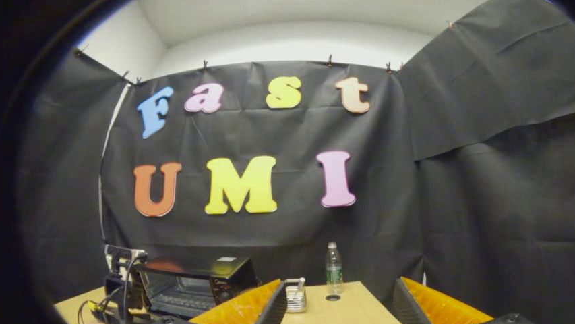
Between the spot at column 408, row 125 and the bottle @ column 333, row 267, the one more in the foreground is the bottle @ column 333, row 267.
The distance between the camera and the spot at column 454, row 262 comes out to 60 cm.
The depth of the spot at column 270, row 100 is 122 cm.
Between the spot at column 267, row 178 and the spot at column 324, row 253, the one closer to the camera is the spot at column 324, row 253.
